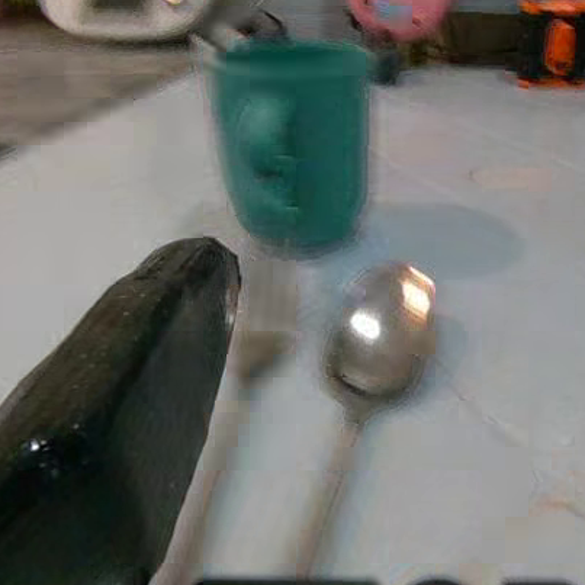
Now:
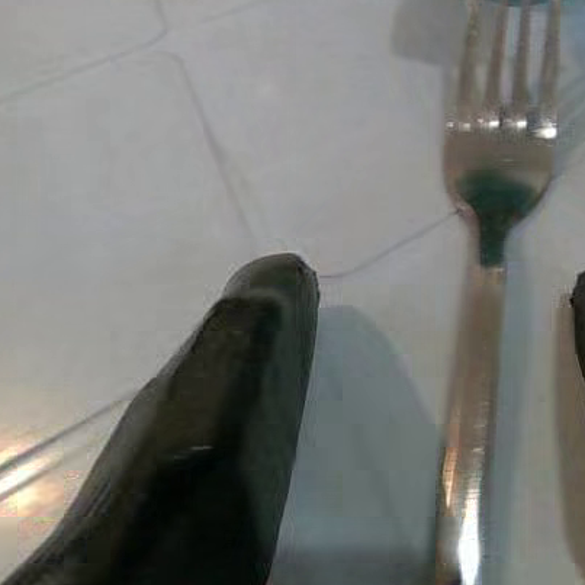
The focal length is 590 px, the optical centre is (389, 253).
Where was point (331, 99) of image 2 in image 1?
hidden
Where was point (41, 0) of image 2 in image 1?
[0, 260]
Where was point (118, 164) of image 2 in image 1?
[43, 347]
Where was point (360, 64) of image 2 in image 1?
hidden
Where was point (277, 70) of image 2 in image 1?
hidden
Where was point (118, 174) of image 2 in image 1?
[43, 352]
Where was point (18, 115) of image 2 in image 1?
out of view
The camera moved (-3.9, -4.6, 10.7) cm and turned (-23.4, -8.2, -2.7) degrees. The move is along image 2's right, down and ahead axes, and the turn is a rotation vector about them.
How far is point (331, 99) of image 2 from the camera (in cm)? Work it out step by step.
Match in image 1: hidden, so can't triangulate
Depth ≈ 14.4 cm
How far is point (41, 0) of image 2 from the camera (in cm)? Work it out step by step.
Match in image 1: (0, 260)
Lens distortion: small
With the camera's turn undone = (0, 260) rotated by (23.4, 8.2, 2.7) degrees = (91, -2)
Disparity in x = 91 − 41 = 50 px
Pixels from centre = 91 − 389 = -298 px
Depth = (focal length × move right − pixels from centre × move ahead) ÷ disparity = (590 × (-3.9) − (-298) × 10.7) ÷ 50 = (-2301 − (-3188.6)) ÷ 50 = 887.6 ÷ 50 = 17.8 cm
